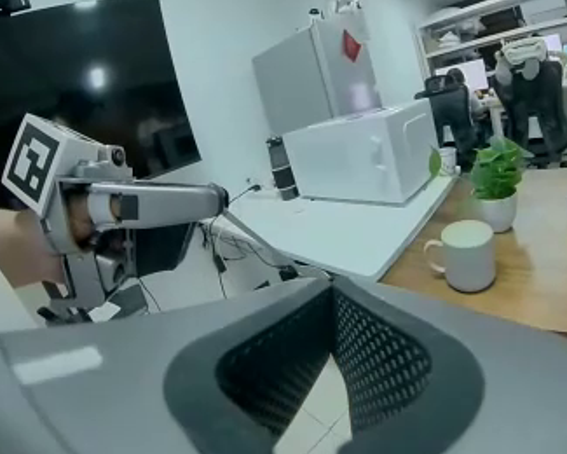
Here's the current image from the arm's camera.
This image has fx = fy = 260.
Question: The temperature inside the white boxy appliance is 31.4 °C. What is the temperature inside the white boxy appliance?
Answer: 31.4 °C.

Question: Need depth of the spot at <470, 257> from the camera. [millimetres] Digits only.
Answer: 342

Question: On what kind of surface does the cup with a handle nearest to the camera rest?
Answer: On a wooden tabletop.

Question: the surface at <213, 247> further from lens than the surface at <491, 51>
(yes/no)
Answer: no

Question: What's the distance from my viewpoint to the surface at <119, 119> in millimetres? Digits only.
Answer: 832

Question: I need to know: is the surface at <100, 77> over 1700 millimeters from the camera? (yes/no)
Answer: no

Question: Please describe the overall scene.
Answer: The photo shows an indoor workspace with tables, a white boxy appliance and several household items. A hand-held device bearing a black-and-white square marker is visible on the left, and the gripper's own jaws fill the foreground. Office chairs and shelves can be seen in the background.

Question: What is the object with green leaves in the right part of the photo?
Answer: It is a small potted plant.

